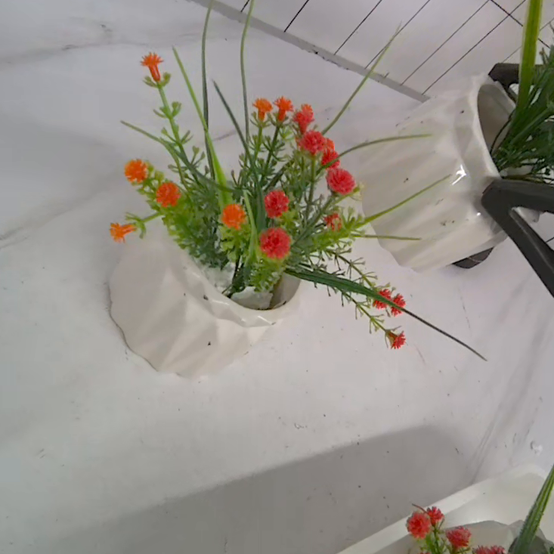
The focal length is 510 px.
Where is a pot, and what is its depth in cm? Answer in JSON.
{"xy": [182, 323], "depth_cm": 25.5}
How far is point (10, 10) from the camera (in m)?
0.32
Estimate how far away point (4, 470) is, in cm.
22.4
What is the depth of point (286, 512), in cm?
31.4
